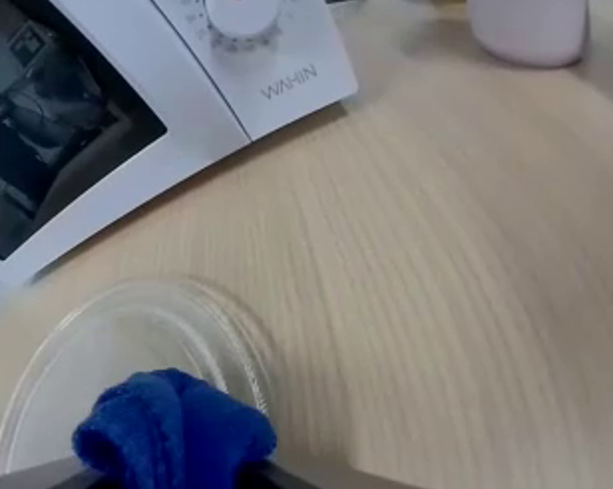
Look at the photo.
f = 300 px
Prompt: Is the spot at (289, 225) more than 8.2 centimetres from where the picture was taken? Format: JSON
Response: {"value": true}

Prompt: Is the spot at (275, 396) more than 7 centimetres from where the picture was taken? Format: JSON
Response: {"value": true}

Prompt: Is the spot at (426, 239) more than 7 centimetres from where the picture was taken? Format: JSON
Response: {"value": true}

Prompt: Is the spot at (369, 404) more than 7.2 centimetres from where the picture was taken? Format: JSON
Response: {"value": true}

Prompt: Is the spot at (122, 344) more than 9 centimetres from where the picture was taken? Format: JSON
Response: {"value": true}

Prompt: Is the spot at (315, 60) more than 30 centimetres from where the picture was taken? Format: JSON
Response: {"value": false}

